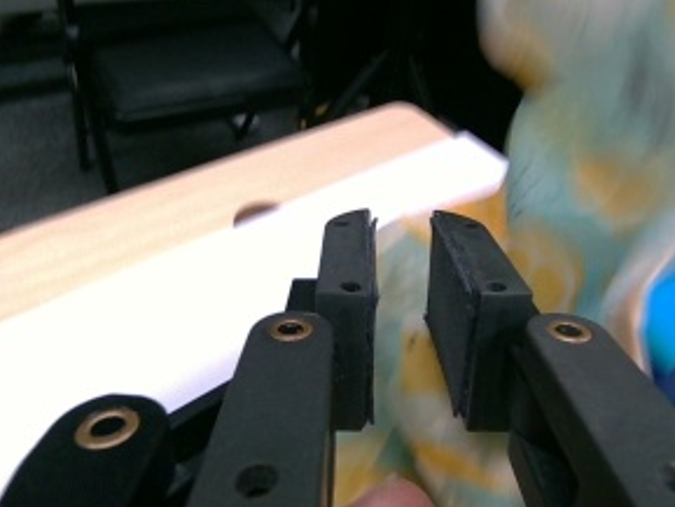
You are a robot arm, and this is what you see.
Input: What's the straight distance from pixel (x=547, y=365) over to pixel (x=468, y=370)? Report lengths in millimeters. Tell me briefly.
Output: Roughly 20mm.
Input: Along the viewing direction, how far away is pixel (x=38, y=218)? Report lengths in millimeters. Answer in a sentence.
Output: I'd say 1211mm.
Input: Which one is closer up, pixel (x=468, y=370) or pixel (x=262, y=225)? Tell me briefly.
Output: Should be pixel (x=468, y=370).
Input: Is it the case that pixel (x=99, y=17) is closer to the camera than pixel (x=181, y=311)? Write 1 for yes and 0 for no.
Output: 0
